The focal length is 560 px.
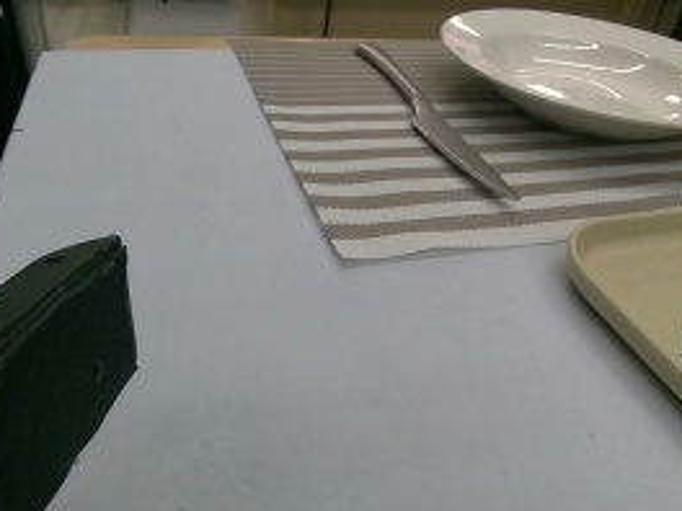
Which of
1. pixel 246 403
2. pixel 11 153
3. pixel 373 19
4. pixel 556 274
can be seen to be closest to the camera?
pixel 246 403

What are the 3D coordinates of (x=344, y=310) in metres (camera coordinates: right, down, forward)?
(0.002, 0.020, 0.203)

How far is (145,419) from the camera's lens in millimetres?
161

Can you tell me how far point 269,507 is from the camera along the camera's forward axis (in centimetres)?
14.4

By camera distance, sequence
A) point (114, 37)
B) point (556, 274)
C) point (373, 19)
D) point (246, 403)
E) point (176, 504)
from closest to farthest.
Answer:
point (176, 504)
point (246, 403)
point (556, 274)
point (114, 37)
point (373, 19)

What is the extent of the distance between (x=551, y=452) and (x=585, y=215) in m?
0.144

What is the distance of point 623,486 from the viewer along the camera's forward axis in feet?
0.510

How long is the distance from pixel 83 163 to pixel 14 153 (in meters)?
0.035

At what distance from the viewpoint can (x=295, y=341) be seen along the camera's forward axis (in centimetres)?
18.9

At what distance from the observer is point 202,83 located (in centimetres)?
35.2

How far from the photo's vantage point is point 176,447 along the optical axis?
0.154 meters

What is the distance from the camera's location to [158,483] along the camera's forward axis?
0.480ft

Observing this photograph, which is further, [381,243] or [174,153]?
[174,153]

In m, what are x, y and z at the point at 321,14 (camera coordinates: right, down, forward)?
(-0.051, -0.641, 1.477)

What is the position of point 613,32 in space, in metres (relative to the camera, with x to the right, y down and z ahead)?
(0.215, -0.176, 0.435)

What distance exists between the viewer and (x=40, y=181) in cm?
25.0

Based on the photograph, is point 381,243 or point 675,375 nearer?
point 675,375

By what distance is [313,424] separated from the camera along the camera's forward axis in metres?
0.164

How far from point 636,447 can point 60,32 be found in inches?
108.74

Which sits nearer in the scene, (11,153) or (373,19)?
(11,153)

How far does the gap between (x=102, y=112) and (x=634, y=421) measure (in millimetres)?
293

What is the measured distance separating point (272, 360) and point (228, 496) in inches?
1.86
